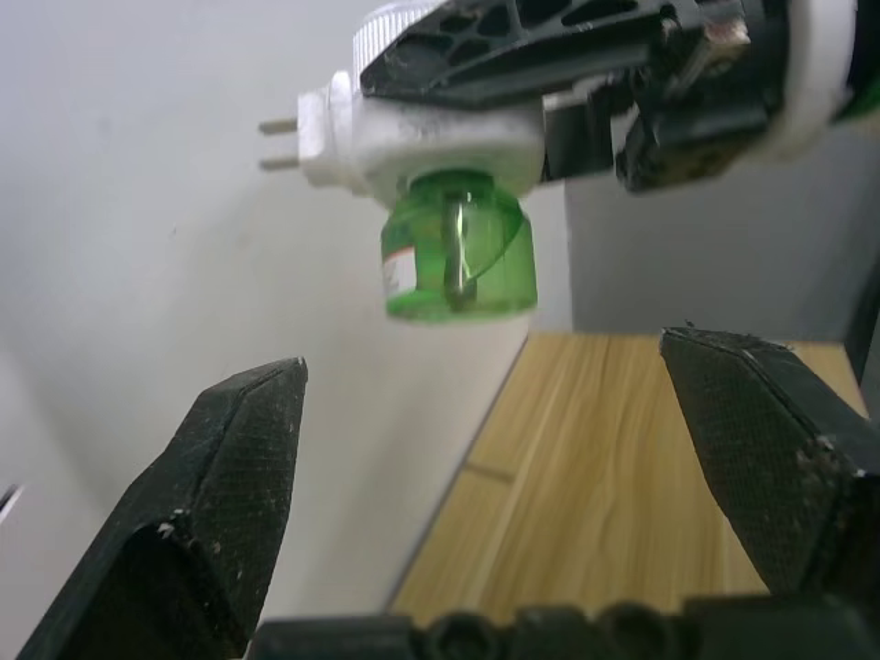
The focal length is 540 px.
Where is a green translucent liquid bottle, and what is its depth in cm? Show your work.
Location: (457, 237)
Edges: (383, 252), (531, 240)
Apparent size = √((531 - 383)² + (252 - 240)²) = 148 px
True size ≈ 3.9 cm
Distance from the camera = focal length × true size / apparent size = 540 × 3.9 / 148 = 14.2 cm
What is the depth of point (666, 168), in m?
0.14
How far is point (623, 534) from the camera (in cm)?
36.6
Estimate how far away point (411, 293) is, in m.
0.13
